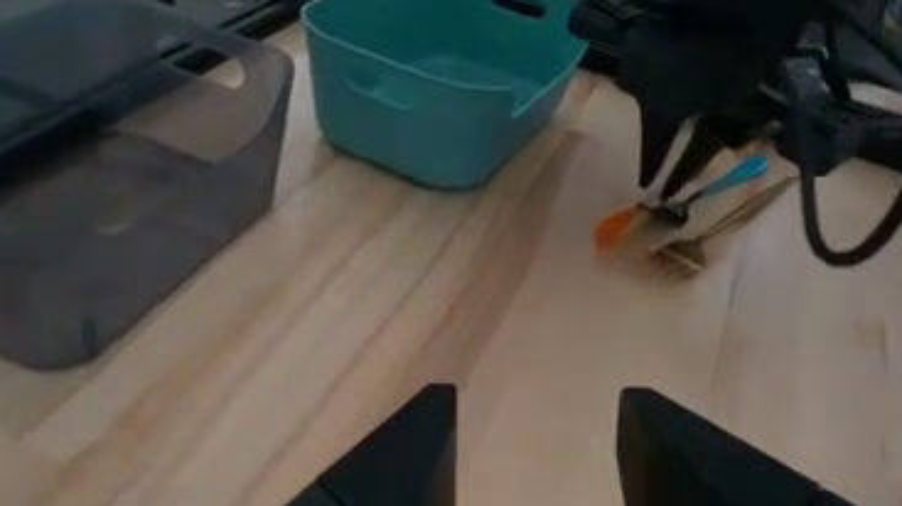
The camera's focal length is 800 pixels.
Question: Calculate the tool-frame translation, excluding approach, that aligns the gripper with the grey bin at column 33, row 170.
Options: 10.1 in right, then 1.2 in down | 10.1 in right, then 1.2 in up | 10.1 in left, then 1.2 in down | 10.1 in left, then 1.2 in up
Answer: 10.1 in left, then 1.2 in down

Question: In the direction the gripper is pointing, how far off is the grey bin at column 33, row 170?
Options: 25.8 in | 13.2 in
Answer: 13.2 in

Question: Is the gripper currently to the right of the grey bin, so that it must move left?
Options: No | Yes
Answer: Yes

